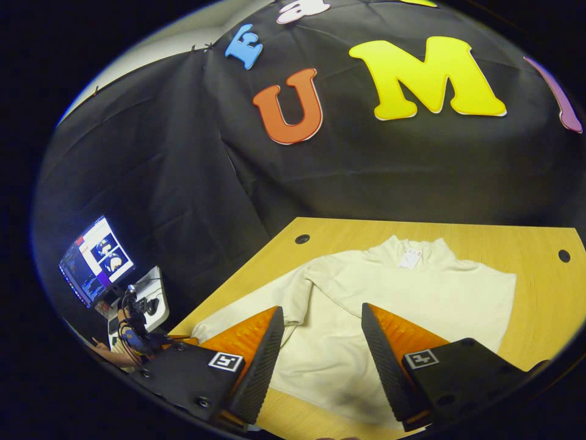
> Determine whether the cream long-sleeved garment near [420, 294] is positioned at a distance of less than 60 centimeters from the camera. (yes/no)
yes
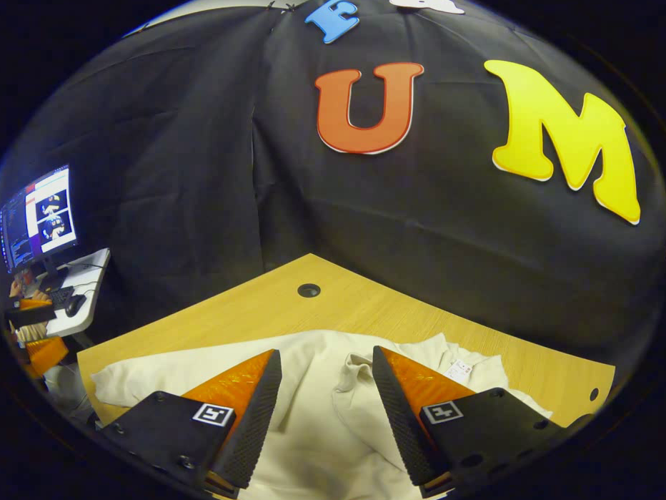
> Determine whether the small white tag near [459, 370] is positioned at a distance of less than 60 centimeters from the camera. (yes/no)
yes
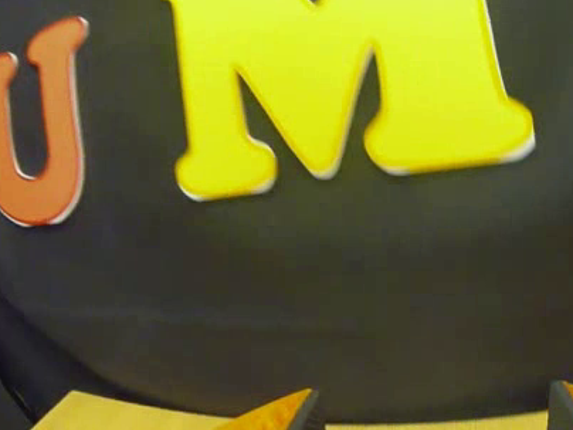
> Determine whether the spot at pixel [477, 378] is positioned at a distance of less than 26 centimeters from the camera. (yes/no)
no
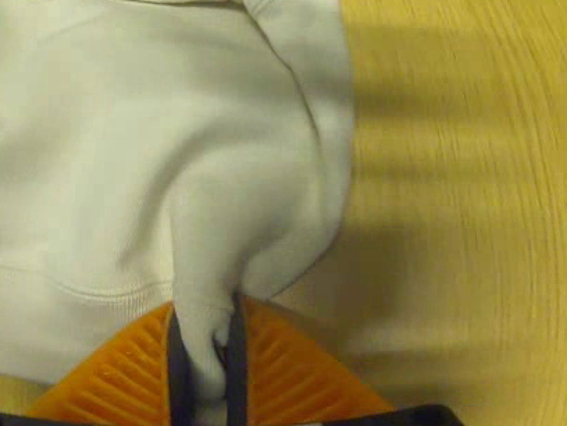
> Determine whether the spot at pixel [464, 93] is positioned at a distance of less than 10 centimeters from the camera. (yes/no)
no
